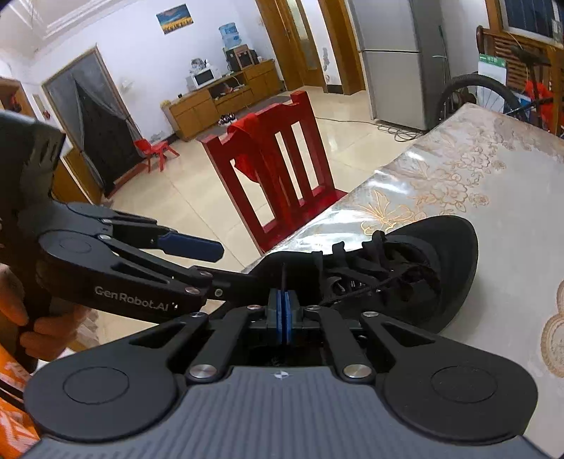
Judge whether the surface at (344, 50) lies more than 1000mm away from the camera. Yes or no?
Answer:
Yes
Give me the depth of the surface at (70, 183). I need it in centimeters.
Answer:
216.4cm
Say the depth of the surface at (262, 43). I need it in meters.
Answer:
3.185m
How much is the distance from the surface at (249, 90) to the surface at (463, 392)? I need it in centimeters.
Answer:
400.3cm
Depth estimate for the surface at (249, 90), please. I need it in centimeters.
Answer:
342.3cm
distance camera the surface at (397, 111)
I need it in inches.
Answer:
73.7in
